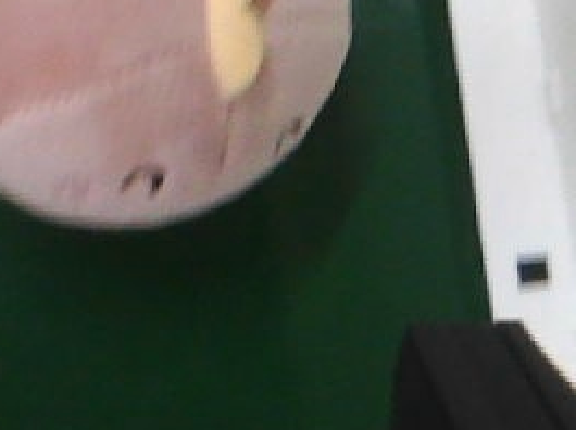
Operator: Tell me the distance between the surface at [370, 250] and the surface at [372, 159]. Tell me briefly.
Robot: approx 2.2 centimeters
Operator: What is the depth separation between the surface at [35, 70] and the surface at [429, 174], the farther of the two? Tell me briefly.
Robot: The surface at [429, 174] sits 8.1 centimeters further back.
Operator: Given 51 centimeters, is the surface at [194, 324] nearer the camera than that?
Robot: Yes.
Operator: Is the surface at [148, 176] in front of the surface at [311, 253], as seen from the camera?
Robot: Yes.
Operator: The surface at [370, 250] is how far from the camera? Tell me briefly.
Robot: 26.0 centimeters from the camera.
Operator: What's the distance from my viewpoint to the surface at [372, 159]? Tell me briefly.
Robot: It's roughly 26.2 centimeters from the lens.
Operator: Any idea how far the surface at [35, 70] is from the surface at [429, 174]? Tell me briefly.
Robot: Roughly 11.3 centimeters in a straight line.
